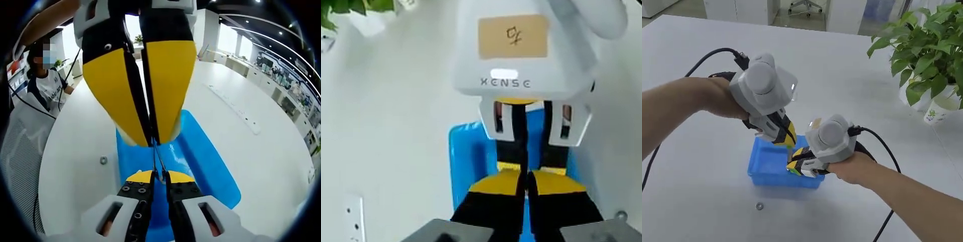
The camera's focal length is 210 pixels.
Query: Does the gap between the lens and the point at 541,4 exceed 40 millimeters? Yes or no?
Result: Yes.
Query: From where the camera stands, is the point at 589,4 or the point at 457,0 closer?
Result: point at 589,4
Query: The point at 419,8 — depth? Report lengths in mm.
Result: 461
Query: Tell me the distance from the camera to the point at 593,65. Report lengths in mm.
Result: 83
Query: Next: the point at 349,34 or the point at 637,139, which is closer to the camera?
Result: point at 637,139
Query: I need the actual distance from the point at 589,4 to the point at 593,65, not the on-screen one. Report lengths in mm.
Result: 36
